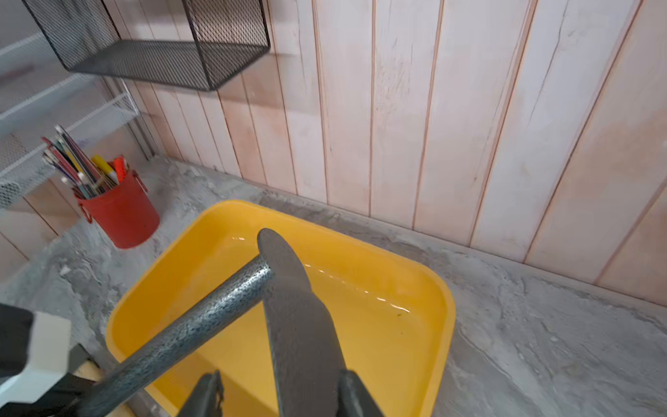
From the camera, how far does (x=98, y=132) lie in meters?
0.561

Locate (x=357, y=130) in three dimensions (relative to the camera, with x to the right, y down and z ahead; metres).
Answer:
(0.031, -0.107, 0.483)

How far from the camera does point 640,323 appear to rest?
0.395 m

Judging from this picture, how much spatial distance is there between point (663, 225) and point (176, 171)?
0.740m

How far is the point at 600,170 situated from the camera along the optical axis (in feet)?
1.225

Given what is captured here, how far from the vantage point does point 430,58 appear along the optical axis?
382 millimetres

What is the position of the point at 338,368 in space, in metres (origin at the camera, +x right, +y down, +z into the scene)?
(0.001, 0.049, 0.108)

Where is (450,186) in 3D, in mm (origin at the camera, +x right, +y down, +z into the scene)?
(151, -28, 464)

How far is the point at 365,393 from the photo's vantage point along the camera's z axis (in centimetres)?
8.4

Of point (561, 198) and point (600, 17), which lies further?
point (561, 198)

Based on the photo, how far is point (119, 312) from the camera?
36.3 centimetres

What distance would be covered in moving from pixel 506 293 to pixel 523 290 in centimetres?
1.9

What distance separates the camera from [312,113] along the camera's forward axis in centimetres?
50.0

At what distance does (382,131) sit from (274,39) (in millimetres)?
195

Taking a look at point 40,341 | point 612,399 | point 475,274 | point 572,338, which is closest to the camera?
point 40,341

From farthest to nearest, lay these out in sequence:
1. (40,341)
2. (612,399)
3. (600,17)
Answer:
1. (612,399)
2. (600,17)
3. (40,341)

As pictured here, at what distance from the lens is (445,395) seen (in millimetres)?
354

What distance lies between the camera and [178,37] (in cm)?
48.8

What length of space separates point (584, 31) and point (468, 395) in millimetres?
327

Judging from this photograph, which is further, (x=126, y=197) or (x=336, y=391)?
(x=126, y=197)

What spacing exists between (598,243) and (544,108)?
16.5cm

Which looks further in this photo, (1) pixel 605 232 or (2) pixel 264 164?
(2) pixel 264 164

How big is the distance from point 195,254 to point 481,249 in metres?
0.411
